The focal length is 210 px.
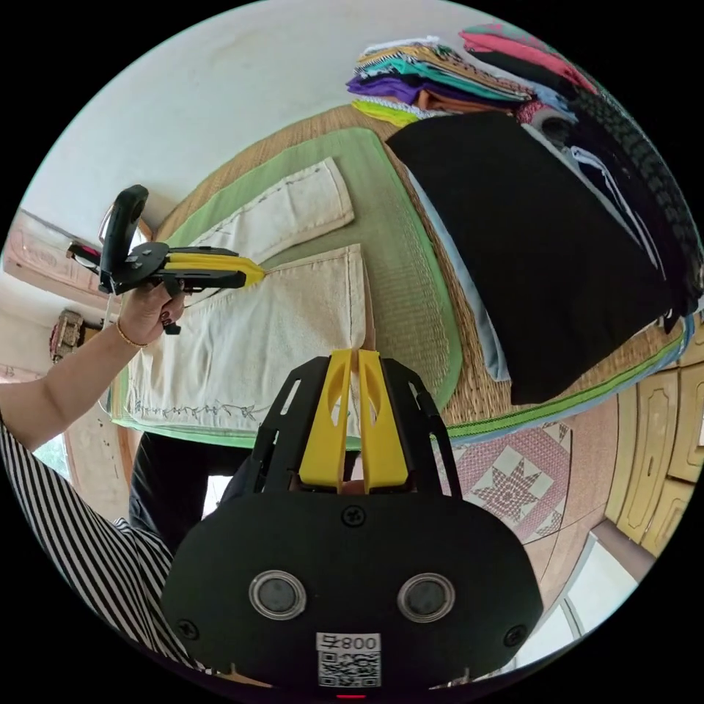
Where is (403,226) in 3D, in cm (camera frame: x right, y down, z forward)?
(6.2, -16.4, 22.3)

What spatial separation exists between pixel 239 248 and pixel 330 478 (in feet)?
1.321

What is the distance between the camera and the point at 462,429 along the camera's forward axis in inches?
6.71

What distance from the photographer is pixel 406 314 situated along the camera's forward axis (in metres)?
0.205

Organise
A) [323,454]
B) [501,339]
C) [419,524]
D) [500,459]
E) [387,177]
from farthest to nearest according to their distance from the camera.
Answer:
[500,459], [387,177], [501,339], [323,454], [419,524]

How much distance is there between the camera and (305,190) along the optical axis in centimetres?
29.0

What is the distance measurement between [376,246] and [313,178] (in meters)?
0.231

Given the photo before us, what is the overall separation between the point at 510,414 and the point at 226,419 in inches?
13.15

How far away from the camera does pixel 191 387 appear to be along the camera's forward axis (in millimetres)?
282

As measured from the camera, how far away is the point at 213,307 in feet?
0.940

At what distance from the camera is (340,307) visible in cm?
20.9

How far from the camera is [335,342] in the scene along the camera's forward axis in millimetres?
203

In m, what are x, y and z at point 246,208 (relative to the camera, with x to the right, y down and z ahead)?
(-0.231, -0.320, 0.337)

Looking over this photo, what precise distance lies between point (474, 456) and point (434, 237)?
2.400ft

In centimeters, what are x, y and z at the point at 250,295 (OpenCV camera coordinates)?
(-14.5, -8.8, 25.9)

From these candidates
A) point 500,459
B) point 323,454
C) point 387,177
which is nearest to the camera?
point 323,454

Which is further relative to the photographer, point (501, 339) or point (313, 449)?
point (501, 339)

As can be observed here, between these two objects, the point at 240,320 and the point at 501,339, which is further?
the point at 240,320

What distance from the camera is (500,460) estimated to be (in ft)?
1.924

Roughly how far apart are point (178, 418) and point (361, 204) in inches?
18.51

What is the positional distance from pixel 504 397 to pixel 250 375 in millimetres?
284

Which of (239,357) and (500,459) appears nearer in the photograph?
(239,357)

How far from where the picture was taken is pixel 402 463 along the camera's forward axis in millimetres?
64
